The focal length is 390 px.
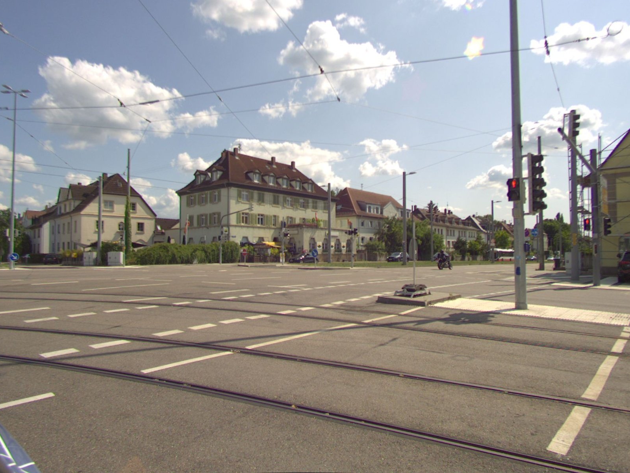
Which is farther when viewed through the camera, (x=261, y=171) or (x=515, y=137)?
(x=261, y=171)

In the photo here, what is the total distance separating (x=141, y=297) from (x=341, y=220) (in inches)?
2527

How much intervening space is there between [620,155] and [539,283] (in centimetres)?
1114

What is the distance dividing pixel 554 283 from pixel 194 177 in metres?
49.7

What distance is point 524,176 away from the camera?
9.58 m

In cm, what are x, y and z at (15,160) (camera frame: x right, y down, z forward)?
(-2445, -603, 3149)

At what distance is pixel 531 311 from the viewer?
913 cm

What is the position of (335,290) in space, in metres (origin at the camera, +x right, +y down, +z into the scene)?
(0.69, 1.81, 13.63)

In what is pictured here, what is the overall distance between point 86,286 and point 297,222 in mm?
47235

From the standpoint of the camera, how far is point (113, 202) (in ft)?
191

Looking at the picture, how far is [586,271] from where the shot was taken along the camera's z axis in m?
25.8

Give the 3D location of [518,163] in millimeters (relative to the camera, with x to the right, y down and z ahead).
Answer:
(4925, -1722, 9645)

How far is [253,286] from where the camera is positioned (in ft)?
49.1

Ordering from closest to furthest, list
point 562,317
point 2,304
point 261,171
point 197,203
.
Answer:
point 562,317 < point 2,304 < point 197,203 < point 261,171

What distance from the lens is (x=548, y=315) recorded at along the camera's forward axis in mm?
8566

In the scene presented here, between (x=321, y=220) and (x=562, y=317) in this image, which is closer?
(x=562, y=317)

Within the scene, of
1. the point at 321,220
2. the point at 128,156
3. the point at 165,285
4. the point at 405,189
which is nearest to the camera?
the point at 165,285

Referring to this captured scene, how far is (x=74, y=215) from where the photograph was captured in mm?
56953

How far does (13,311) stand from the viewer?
8.31 m

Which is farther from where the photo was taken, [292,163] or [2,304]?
[292,163]

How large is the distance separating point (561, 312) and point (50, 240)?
262 feet

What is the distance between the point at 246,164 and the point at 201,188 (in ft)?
26.7

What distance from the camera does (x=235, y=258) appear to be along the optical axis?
46368mm
